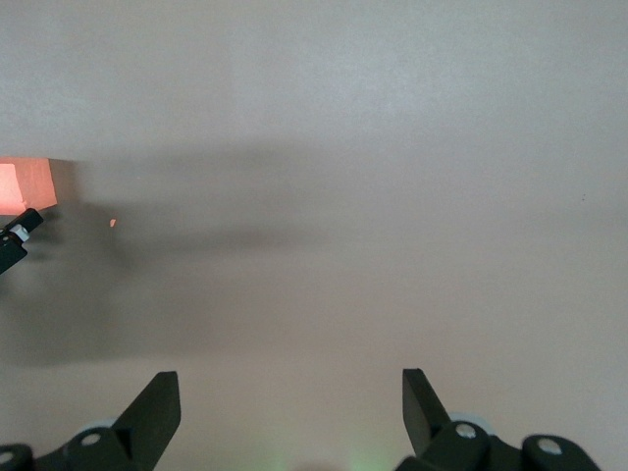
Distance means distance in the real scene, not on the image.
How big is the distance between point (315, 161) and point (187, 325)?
0.315 m

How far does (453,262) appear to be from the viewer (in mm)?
550

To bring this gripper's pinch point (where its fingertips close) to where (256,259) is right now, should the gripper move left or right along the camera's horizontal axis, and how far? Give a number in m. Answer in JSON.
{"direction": "left", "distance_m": 0.075}

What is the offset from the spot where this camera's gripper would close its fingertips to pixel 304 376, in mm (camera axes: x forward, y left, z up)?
(446, 8, -164)

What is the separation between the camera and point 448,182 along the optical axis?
1.684 feet

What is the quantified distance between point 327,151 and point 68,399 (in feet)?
1.917

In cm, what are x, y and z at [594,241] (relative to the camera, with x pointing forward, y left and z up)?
(54.1, -40.0, -0.7)

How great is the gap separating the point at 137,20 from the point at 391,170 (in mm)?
361

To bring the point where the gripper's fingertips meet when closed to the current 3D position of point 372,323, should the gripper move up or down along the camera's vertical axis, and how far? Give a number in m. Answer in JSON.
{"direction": "down", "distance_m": 0.072}

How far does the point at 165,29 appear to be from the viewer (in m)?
0.453

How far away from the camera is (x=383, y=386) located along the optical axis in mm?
617

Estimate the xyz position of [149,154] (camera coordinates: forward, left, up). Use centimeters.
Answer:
(50.0, 22.0, 10.9)

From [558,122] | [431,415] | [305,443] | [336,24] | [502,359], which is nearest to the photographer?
[431,415]

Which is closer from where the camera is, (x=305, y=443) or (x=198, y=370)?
(x=198, y=370)

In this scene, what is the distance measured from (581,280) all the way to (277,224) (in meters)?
0.458

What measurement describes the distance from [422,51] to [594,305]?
1.498 feet

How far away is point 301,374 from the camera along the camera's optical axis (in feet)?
1.997

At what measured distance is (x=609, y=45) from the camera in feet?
1.515

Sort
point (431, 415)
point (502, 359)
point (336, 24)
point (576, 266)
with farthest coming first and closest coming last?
1. point (502, 359)
2. point (576, 266)
3. point (336, 24)
4. point (431, 415)

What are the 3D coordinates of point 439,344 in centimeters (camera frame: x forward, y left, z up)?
(59.3, -19.2, -16.9)

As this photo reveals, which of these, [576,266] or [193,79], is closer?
[193,79]

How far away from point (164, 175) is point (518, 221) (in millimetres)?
493

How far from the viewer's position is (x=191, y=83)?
472mm

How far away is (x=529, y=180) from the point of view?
51.3cm

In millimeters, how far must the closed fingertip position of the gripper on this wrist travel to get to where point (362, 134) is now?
388

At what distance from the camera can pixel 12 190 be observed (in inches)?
17.54

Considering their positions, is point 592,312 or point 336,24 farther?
point 592,312
